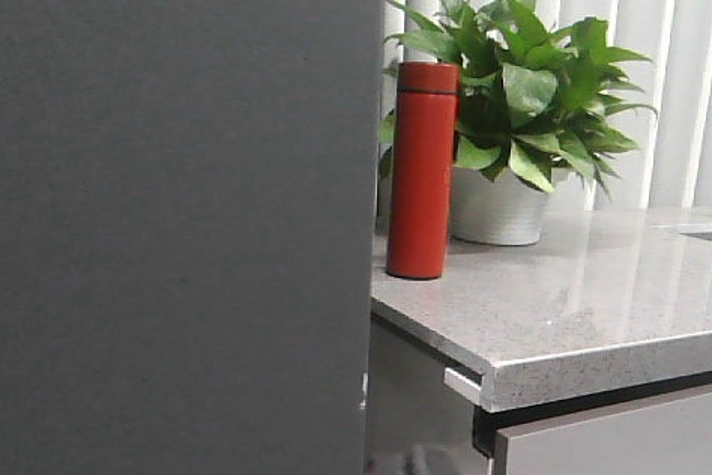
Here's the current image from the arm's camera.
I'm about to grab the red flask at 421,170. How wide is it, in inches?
The red flask at 421,170: about 2.7 inches.

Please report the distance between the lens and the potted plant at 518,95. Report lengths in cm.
Maybe 96.9 centimetres.

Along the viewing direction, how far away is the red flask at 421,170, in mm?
858 millimetres.

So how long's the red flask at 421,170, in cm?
I'd put the red flask at 421,170 at 25.2 centimetres.

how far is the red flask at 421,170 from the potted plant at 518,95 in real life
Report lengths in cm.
I get 20.8 centimetres.

